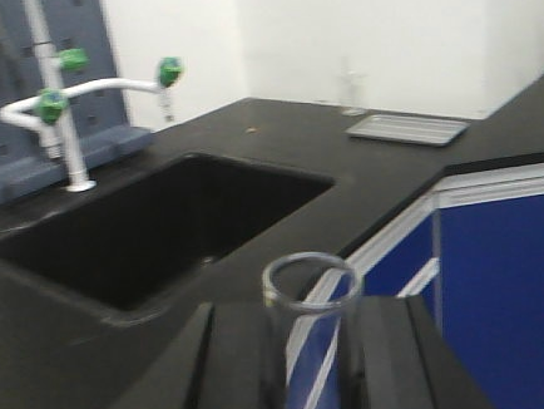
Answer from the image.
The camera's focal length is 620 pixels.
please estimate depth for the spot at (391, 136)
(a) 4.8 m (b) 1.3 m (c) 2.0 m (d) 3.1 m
b

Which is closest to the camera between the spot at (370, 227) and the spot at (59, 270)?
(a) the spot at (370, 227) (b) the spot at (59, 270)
a

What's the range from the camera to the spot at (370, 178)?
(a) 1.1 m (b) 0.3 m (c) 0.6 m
a

